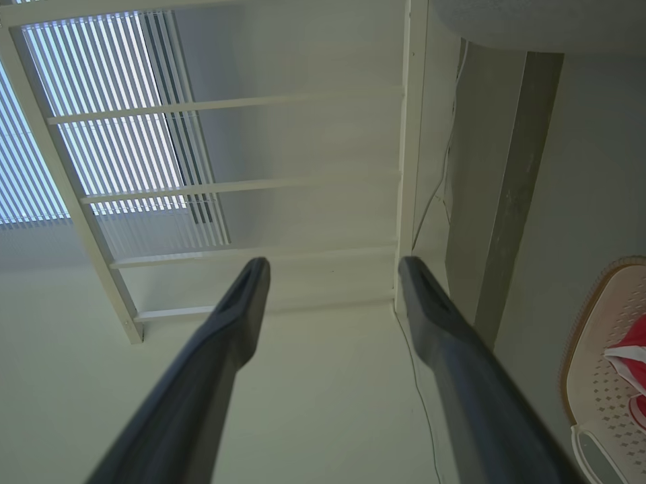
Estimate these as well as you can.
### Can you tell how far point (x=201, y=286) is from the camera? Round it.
about 40 inches

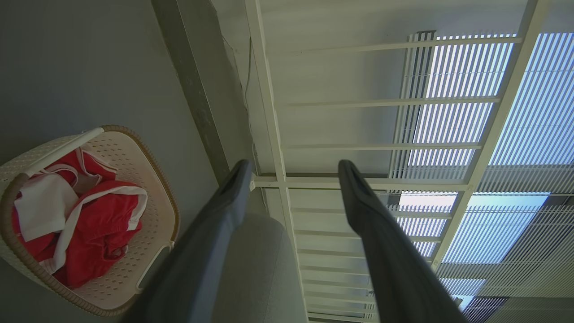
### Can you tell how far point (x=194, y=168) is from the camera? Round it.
about 30 inches

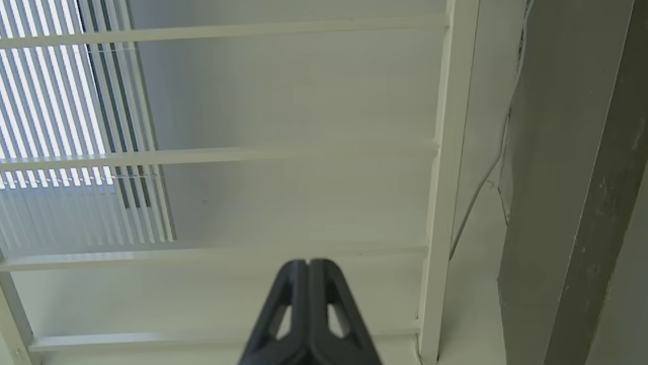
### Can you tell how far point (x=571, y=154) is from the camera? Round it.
about 29 inches

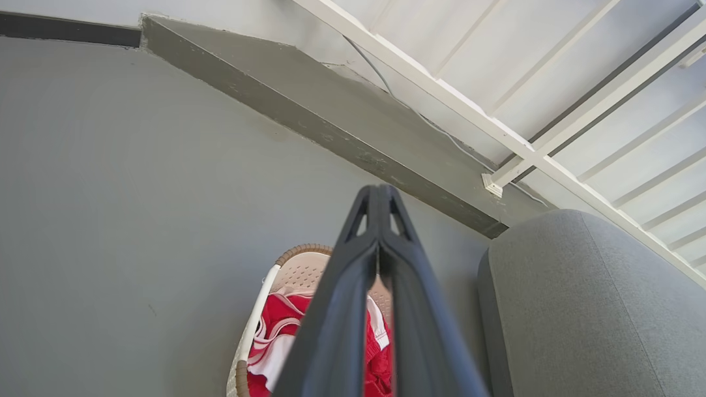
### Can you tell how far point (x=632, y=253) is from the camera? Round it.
about 22 inches

